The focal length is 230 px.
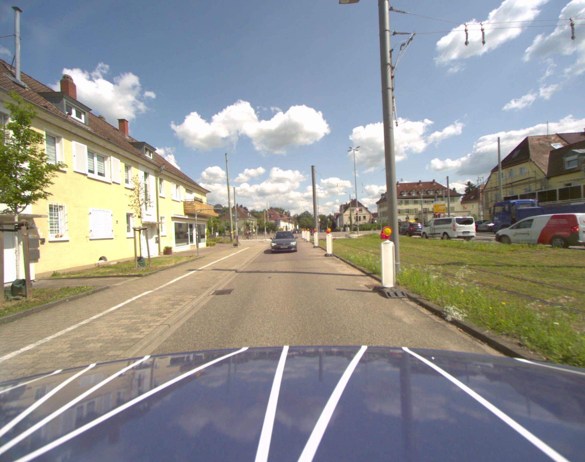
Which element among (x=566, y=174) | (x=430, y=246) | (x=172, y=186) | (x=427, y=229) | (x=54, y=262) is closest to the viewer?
(x=54, y=262)

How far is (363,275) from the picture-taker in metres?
7.75

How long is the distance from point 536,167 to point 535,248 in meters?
24.2

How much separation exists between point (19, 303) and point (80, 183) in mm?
7150

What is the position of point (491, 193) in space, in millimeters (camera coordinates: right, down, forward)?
(30562, -5751, 36492)

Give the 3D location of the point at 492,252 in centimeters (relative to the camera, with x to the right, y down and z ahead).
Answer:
(1044, 112, 1243)

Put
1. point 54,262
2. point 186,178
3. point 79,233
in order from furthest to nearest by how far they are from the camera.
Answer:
point 186,178
point 79,233
point 54,262

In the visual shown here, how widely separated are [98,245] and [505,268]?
1746 centimetres

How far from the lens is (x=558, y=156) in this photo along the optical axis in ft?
94.3

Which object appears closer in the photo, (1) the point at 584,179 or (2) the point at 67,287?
(2) the point at 67,287

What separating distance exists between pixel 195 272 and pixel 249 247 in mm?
13439

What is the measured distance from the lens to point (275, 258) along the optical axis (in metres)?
13.7

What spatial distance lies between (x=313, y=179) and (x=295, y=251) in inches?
486

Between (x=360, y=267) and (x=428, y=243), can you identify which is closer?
(x=360, y=267)

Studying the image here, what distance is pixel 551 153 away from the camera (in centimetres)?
3008

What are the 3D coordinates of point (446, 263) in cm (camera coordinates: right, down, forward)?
(678, 142, 1041)

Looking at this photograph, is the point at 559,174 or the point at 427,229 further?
the point at 559,174

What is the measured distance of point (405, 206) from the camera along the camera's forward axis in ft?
251

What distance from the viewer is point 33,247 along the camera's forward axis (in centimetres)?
797

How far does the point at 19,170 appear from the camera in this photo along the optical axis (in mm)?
5207

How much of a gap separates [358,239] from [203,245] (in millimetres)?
18499

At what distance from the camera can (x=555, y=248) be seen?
1101 centimetres

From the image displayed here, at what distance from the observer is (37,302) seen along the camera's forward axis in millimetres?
5402
